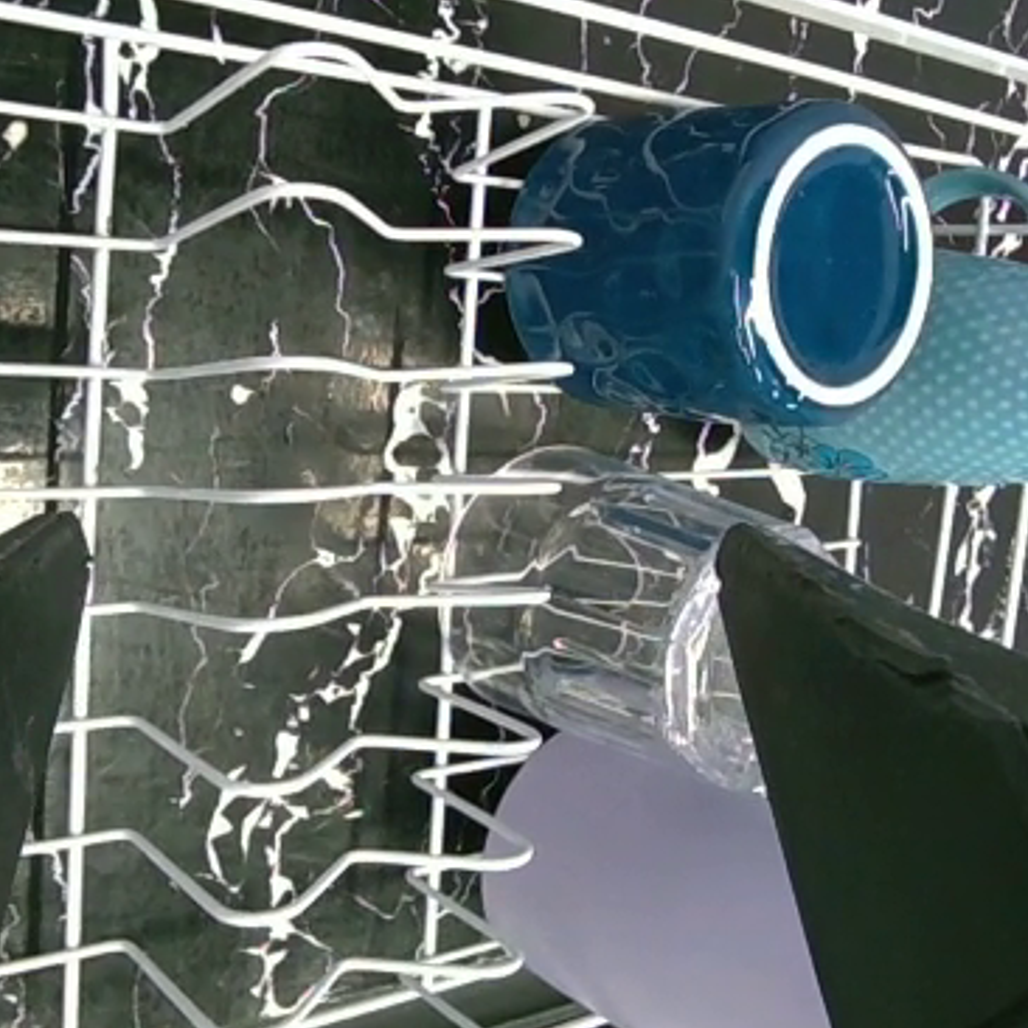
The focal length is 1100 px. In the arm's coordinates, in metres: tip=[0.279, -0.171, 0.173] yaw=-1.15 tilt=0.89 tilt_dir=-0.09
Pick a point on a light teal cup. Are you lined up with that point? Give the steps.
Light teal cup: pixel (1018, 389)
Spot straight below the gripper: (109, 415)
Offset right in the picture ≈ 0.226 m
Offset up in the picture ≈ 0.007 m
Picture right, in the arm's axes = (cos(yaw), sin(yaw)) = (cos(-1.15), sin(-1.15)) = (0.408, -0.913)
Picture up, in the arm's axes = (-sin(yaw), cos(yaw)) = (0.913, 0.408)
Move = offset right * picture right + offset up * picture up = 0.226 * (0.408, -0.913) + 0.007 * (0.913, 0.408) = (0.099, -0.203) m
Target = tip + move = (0.279, -0.171) + (0.099, -0.203) = (0.378, -0.374) m
Length of the move = sqrt(0.099^2 + (-0.203)^2) = 0.226 m
Lined up (within 0.02 m)? 0.226 >= 0.02, so no
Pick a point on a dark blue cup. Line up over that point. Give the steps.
Dark blue cup: pixel (748, 276)
Spot straight below the gripper: (109, 415)
Offset right in the picture ≈ 0.125 m
Offset up in the picture ≈ 0.037 m
Picture right, in the arm's axes = (cos(yaw), sin(yaw)) = (cos(-1.15), sin(-1.15)) = (0.408, -0.913)
Picture up, in the arm's axes = (-sin(yaw), cos(yaw)) = (0.913, 0.408)
Move = offset right * picture right + offset up * picture up = 0.125 * (0.408, -0.913) + 0.037 * (0.913, 0.408) = (0.085, -0.099) m
Target = tip + move = (0.279, -0.171) + (0.085, -0.099) = (0.364, -0.270) m
Length of the move = sqrt(0.085^2 + (-0.099)^2) = 0.130 m
Already lined up (within 0.02 m)? 0.130 >= 0.02, so no
